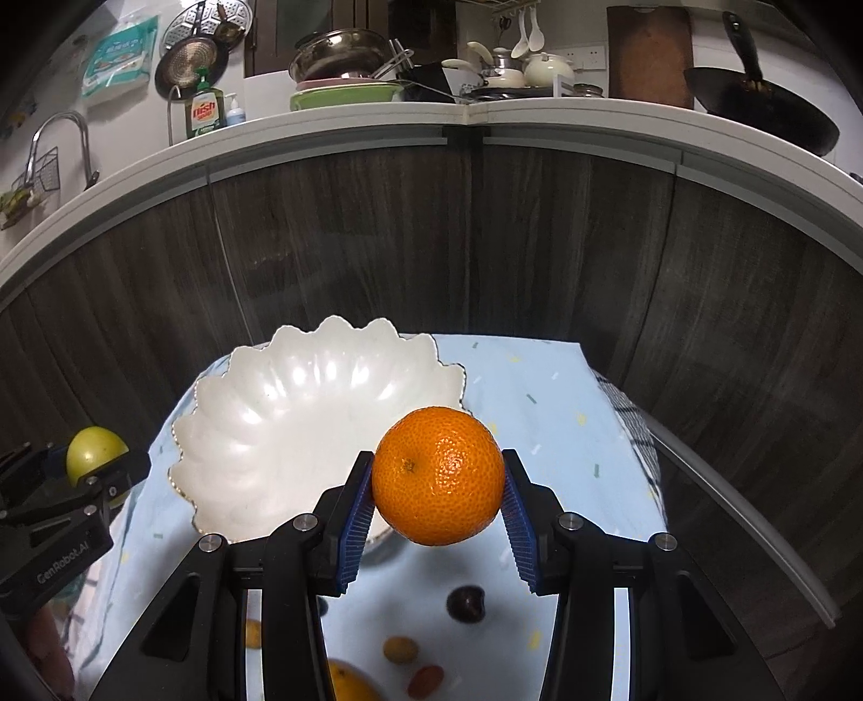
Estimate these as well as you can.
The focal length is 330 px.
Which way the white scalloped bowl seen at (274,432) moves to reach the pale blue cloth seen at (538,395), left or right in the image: right.
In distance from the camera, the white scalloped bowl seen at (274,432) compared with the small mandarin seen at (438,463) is farther.
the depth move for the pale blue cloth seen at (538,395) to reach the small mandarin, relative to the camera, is closer
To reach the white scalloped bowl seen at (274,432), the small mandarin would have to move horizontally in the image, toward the left.
